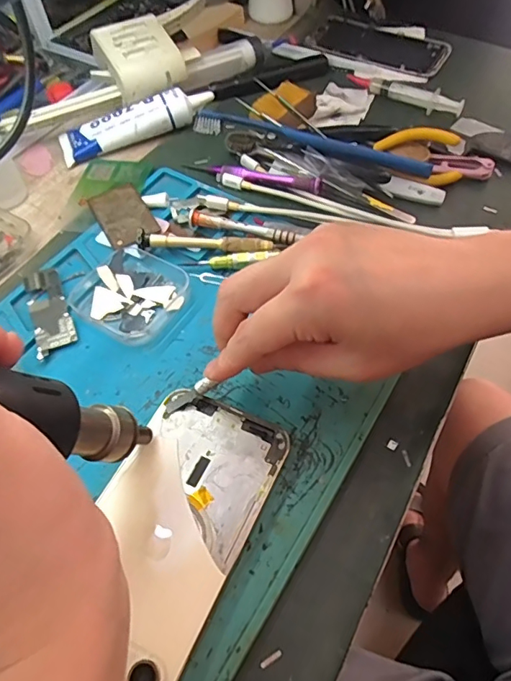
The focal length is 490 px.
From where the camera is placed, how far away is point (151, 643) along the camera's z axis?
0.216 metres

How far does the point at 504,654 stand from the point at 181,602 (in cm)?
40.4

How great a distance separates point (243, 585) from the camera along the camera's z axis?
0.769ft

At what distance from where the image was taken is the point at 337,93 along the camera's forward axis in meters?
0.470

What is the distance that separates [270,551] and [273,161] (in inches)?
12.18

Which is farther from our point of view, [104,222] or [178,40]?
[178,40]

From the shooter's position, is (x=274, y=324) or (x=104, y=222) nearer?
(x=274, y=324)

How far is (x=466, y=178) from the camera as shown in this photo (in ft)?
1.282

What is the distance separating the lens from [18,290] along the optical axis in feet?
1.121

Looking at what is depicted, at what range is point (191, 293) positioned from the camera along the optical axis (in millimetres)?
338

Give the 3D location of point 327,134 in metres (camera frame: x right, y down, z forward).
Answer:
(0.059, -0.167, 0.401)

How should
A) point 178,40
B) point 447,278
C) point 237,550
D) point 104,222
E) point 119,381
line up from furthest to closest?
1. point 178,40
2. point 104,222
3. point 119,381
4. point 237,550
5. point 447,278

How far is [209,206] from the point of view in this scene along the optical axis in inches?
14.87

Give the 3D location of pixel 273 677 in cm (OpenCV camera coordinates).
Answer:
(0.8, 15.0, 21.4)

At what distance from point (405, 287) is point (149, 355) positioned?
0.169m

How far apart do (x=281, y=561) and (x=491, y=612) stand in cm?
37.5

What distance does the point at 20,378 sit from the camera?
187 mm

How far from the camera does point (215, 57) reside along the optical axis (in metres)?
0.459

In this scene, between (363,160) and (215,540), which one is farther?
(363,160)

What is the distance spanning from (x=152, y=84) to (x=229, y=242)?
0.599 feet

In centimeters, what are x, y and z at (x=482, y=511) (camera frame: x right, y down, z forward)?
(24.9, 18.8, 51.7)

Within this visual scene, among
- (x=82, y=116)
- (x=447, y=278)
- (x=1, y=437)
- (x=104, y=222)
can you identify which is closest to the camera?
(x=1, y=437)

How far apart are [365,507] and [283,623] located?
69mm
